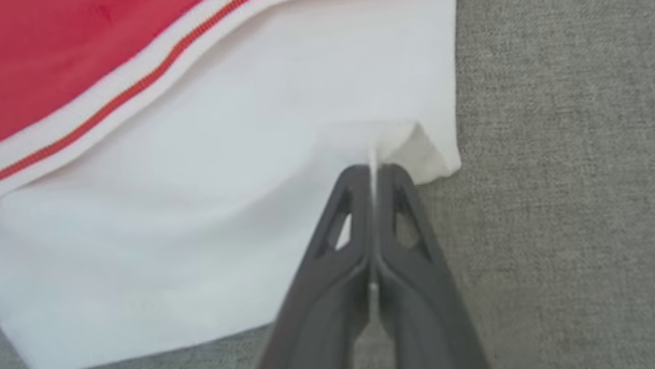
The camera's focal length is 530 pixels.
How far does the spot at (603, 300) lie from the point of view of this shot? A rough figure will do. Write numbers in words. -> Twelve centimetres.
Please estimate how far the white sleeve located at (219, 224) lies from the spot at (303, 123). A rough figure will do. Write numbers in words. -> Three centimetres.
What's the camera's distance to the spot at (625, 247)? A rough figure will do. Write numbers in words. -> Twelve centimetres.
